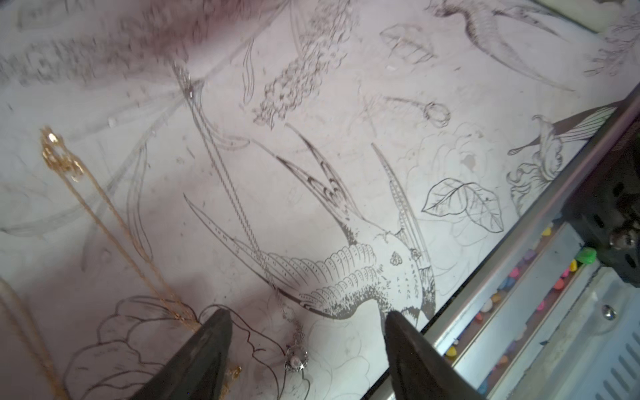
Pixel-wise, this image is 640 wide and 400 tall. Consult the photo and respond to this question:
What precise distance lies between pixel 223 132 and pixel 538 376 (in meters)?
0.260

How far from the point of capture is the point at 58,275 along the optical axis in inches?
4.80

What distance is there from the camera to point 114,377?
0.119m

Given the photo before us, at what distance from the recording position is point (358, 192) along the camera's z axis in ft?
0.512

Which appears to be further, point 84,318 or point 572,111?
point 572,111

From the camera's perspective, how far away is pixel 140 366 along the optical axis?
4.77 inches

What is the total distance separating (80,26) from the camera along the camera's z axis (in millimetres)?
144

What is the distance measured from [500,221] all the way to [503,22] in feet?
0.561

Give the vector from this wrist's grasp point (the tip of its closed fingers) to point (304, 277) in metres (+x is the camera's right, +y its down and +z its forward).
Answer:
(-0.004, -0.002, 0.046)

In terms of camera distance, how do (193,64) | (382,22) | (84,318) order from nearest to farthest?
(84,318) < (193,64) < (382,22)

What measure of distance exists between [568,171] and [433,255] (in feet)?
0.470

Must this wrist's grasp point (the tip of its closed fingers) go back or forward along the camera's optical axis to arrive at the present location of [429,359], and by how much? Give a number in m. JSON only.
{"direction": "back", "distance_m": 0.023}

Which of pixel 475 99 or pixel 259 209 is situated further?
pixel 475 99

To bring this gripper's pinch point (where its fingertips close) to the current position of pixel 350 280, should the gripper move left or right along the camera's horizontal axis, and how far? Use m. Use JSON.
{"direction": "right", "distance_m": 0.026}

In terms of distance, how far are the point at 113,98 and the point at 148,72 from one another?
0.026 metres

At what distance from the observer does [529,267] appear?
16.6 centimetres

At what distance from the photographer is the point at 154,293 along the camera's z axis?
12.8cm

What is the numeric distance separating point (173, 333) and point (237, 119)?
126mm

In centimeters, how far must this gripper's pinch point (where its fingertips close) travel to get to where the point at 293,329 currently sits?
4.9

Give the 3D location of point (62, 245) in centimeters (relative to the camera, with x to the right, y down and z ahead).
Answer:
(-13.7, 2.6, 12.4)

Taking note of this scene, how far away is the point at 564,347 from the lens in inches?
6.17

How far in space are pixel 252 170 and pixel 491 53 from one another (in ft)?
0.740

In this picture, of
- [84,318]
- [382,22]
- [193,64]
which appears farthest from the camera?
[382,22]

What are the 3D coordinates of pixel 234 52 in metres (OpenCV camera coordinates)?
(-0.053, -0.094, 0.158)

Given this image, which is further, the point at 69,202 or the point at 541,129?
the point at 541,129

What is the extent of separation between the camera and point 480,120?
0.182 m

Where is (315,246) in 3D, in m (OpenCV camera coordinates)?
(0.004, 0.031, 0.146)
